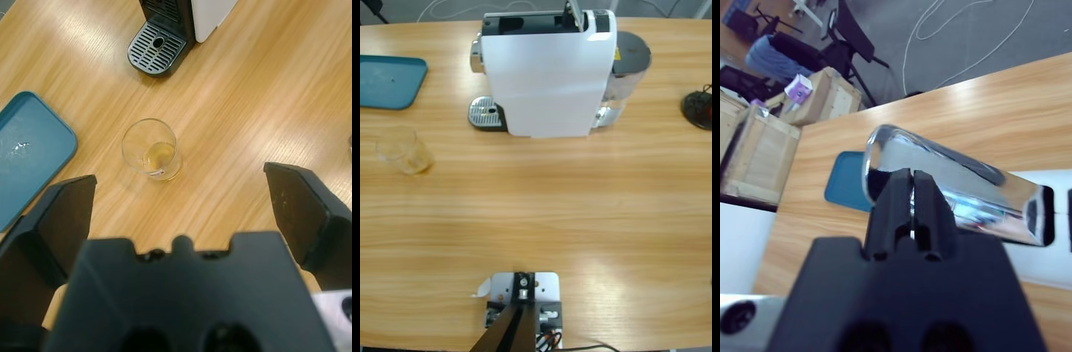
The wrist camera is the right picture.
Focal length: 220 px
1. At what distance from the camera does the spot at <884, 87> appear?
It's about 81 inches away.
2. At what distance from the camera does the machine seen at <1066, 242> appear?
It's about 6 inches away.
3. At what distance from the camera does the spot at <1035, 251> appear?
It's about 7 inches away.
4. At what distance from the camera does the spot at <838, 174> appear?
It's about 28 inches away.
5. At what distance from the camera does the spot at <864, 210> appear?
It's about 23 inches away.
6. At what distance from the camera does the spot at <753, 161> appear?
It's about 43 inches away.
